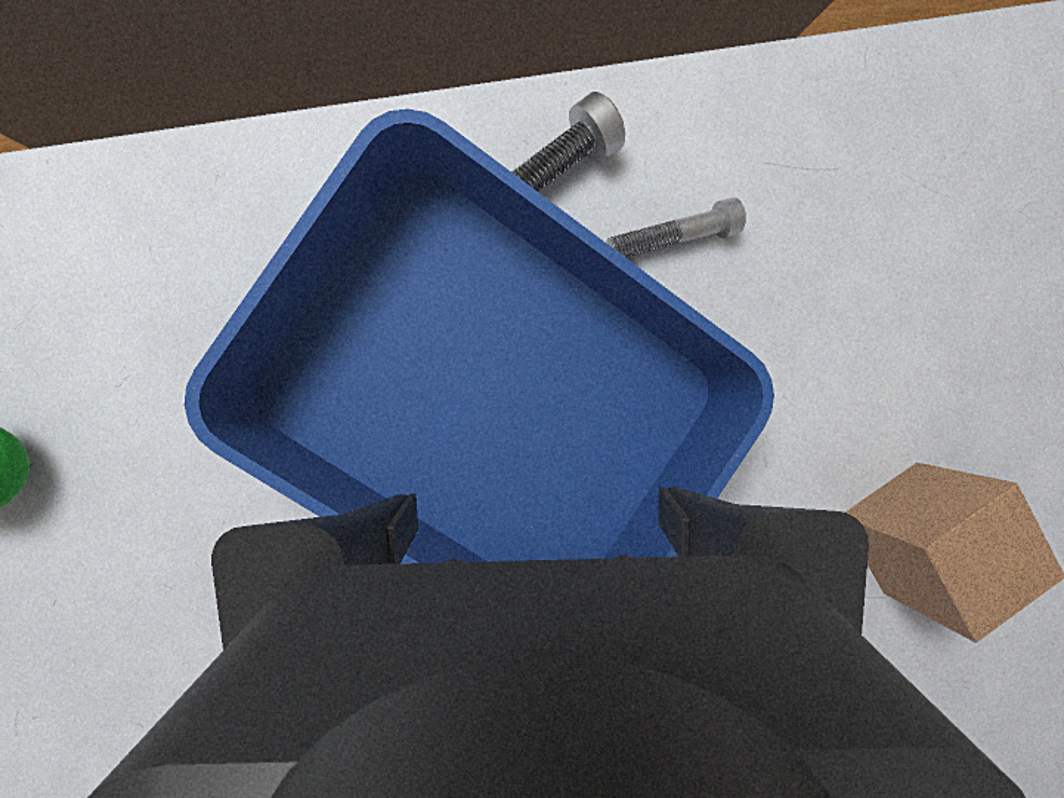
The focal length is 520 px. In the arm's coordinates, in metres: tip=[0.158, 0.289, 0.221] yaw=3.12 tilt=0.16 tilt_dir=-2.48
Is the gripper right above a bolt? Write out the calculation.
Bolt: pixel (683, 229)
Where the gripper would land: (502, 436)
Gap right in the image ≈ 0.122 m
Gap up in the image ≈ 0.134 m
Image right, in the arm's axes = (cos(yaw), sin(yaw)) = (cos(3.12), sin(3.12)) = (-1.000, 0.022)
Image up, in the arm's axes = (-sin(yaw), cos(yaw)) = (-0.022, -1.000)
Move = gap right × image right + gap up × image up = 0.122 × (-1.000, 0.022) + 0.134 × (-0.022, -1.000) = (-0.125, -0.131) m
Target = tip + move = (0.158, 0.289) + (-0.125, -0.131) = (0.033, 0.158) m
Length of the move = √((-0.125)² + (-0.131)²) = 0.181 m
Lined up (within 0.02 m)? 0.181 ≥ 0.02, so no
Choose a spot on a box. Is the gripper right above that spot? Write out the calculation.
Box: pixel (956, 547)
Where the gripper would land: (502, 436)
Gap right in the image ≈ 0.272 m
Gap up in the image ≈ -0.070 m
Image right, in the arm's axes = (cos(yaw), sin(yaw)) = (cos(3.12), sin(3.12)) = (-1.000, 0.022)
Image up, in the arm's axes = (-sin(yaw), cos(yaw)) = (-0.022, -1.000)
Move = gap right × image right + gap up × image up = 0.272 × (-1.000, 0.022) + (-0.070) × (-0.022, -1.000) = (-0.270, 0.076) m
Target = tip + move = (0.158, 0.289) + (-0.270, 0.076) = (-0.112, 0.365) m
Length of the move = √((-0.270)² + 0.076²) = 0.280 m
Lined up (within 0.02 m)? 0.280 ≥ 0.02, so no
